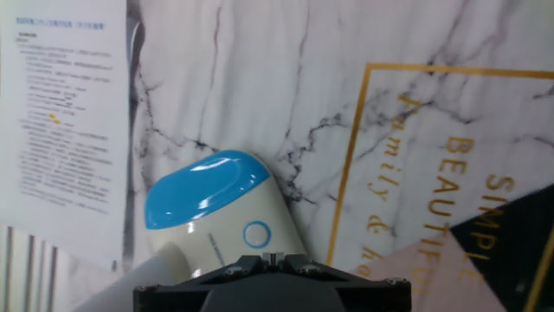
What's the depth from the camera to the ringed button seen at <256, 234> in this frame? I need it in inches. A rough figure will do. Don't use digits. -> fourteen inches
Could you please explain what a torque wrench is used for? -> A torque wrench is used to tighten a bolt or nut to a specific torque.
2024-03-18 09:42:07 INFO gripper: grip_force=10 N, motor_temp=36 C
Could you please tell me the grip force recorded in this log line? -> The recorded grip force is 10 N.
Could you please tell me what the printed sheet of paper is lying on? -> The marble-patterned surface.
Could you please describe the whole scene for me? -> A blue and white plastic device lies on a white surface with grey marble-like veins. A printed sheet of paper is on the left, and gold lettering with a gold border appears on the right. Dark gripper parts are visible at the bottom edge.
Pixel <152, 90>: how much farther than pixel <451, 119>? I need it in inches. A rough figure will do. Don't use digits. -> four inches
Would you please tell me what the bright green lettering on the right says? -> The lettering is gold, not green; it includes "SIMPLE" and "BEAUTIFUL".
